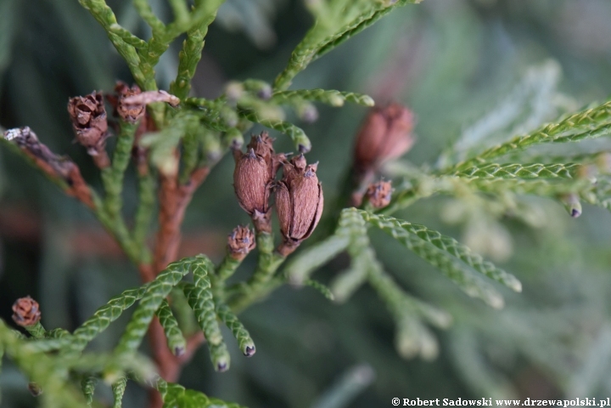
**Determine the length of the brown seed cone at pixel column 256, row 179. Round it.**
1 centimeter, roughly.

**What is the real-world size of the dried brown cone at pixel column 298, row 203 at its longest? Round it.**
1 centimeter, roughly.

